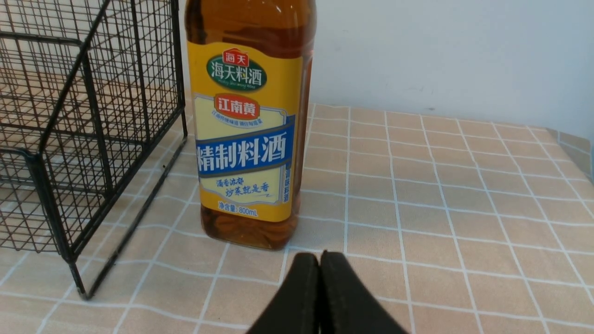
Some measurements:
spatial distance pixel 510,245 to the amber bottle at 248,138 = 253 mm
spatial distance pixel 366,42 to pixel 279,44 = 330 mm
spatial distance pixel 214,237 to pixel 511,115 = 461 mm
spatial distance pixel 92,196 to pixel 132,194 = 37 mm
